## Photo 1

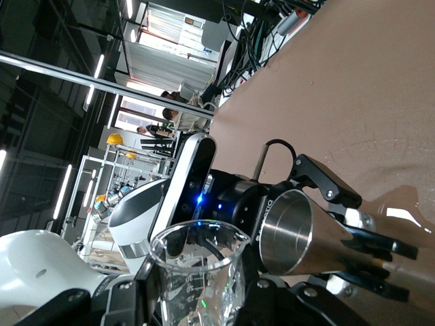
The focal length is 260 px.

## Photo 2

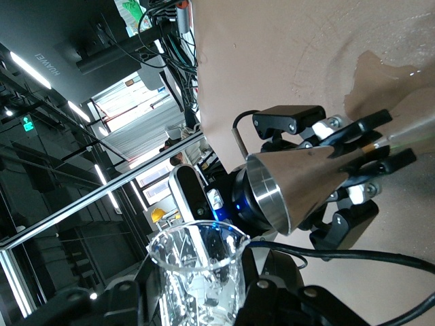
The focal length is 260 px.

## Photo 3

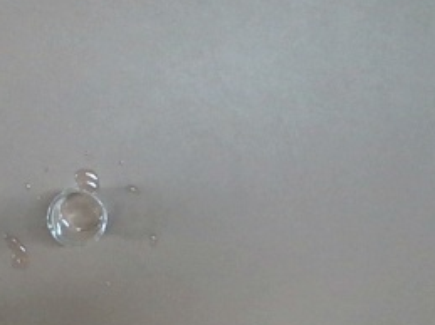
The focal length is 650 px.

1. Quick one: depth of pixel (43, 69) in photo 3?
The depth is 58 cm.
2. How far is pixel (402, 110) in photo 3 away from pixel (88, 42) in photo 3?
approx 29 cm
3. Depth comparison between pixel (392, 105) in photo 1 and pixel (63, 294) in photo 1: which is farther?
The farther one is pixel (392, 105) in photo 1.
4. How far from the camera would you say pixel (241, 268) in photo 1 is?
About 14 cm.
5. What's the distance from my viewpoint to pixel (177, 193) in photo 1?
Roughly 24 cm.
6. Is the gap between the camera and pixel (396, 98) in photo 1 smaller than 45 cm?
yes
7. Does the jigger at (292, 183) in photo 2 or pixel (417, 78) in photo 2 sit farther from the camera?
Pixel (417, 78) in photo 2 lies farther out.
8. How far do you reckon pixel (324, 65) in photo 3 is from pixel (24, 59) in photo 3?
About 27 cm, straight-line.
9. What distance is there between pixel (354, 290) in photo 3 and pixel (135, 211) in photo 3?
My estimate is 22 cm.
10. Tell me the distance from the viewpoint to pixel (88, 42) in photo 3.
About 59 cm.
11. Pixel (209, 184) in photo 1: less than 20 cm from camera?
no
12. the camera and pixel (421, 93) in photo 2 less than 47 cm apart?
yes
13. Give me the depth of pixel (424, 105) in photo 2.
The depth is 17 cm.
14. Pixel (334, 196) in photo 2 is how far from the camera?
The depth is 17 cm.
